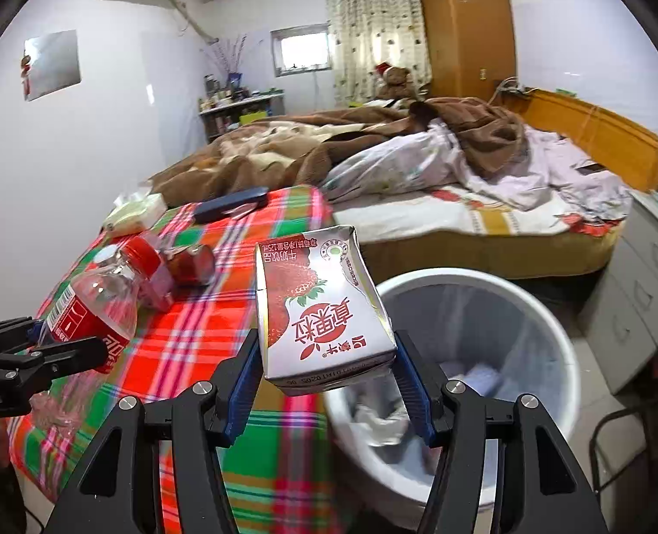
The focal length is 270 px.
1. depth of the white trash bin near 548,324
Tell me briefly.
I'd say 20 cm.
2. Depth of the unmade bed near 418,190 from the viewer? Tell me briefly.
71 cm from the camera.
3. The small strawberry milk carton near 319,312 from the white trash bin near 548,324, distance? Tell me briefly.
Looks like 25 cm.
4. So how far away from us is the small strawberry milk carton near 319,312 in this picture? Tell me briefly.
Roughly 10 cm.
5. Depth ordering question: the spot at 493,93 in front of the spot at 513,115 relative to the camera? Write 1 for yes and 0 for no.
0
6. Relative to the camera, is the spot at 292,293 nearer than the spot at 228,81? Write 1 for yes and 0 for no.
1
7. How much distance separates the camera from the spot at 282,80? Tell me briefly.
Approximately 214 cm.
